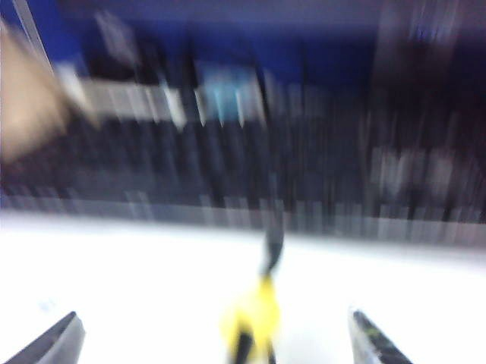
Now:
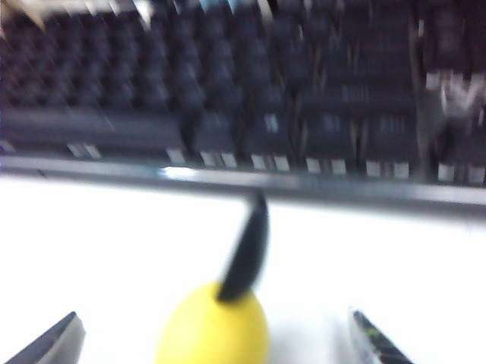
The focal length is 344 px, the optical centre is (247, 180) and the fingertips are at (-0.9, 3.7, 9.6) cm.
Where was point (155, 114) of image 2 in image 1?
[191, 173]
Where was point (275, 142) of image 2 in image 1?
[275, 190]
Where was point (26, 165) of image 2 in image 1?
[89, 206]
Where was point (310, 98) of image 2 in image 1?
[297, 164]
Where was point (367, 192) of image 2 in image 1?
[337, 223]
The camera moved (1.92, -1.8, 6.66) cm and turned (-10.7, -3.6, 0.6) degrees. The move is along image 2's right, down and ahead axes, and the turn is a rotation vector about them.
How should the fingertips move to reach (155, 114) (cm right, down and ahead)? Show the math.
Match in image 1: (191, 173)
Lens distortion: small
With the camera's turn undone = (191, 173) rotated by (10.7, 3.6, -0.6) degrees = (212, 109)
Parallax in x = 212 - 155 = 57 px
Pixels from centre = 212 - 247 = -35 px
Depth = (focal length * move right - pixels from centre * move ahead) / parallax = (344 * 1.92 - (-35) * 6.66) / 57 = (660.48 - (-233.1)) / 57 = 893.58 / 57 = 15.7 cm
Right of the camera = (x - centre x) * depth / focal length = (155 - 247) * 15.7 / 344 = -4.2 cm
Down from the camera = (y - centre y) * depth / focal length = (114 - 180) * 15.7 / 344 = -3.0 cm
From the fingertips = (right, down, depth) - fingertips = (-4.2, -3.0, 15.7) - (-0.9, 3.7, 9.6) = (-3.3, -6.7, 6.1) cm
Would closing now pinch that exact spot? no
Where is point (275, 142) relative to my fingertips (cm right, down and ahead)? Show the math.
Match in image 1: (275, 190)
Lens distortion: small
With the camera's turn undone = (275, 190) rotated by (10.7, 3.6, -0.6) degrees = (297, 125)
Parallax in x = 297 - 275 = 22 px
Pixels from centre = 297 - 247 = 50 px
Depth = (focal length * move right - pixels from centre * move ahead) / parallax = (344 * 1.92 - 50 * 6.66) / 22 = (660.48 - 333) / 22 = 327.48 / 22 = 14.9 cm
Right of the camera = (x - centre x) * depth / focal length = (275 - 247) * 14.9 / 344 = 1.2 cm
Down from the camera = (y - centre y) * depth / focal length = (142 - 180) * 14.9 / 344 = -1.6 cm
From the fingertips = (right, down, depth) - fingertips = (1.2, -1.6, 14.9) - (-0.9, 3.7, 9.6) = (2.1, -5.3, 5.3) cm
Would closing now pinch that exact spot? no
